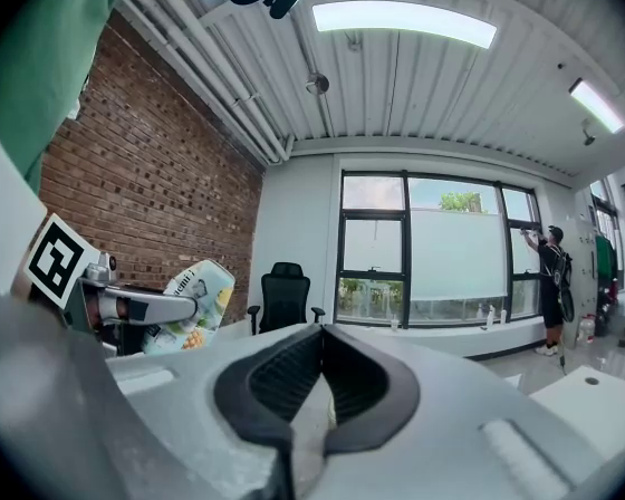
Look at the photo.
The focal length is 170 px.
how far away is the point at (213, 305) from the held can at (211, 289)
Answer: 20 mm
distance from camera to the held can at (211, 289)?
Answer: 187 mm
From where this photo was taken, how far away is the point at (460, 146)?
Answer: 1511 mm
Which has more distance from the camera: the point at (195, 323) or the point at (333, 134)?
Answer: The point at (333, 134)
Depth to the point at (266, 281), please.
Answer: 1681 mm
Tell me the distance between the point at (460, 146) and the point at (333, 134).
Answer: 1725 mm
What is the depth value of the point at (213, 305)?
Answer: 187 mm
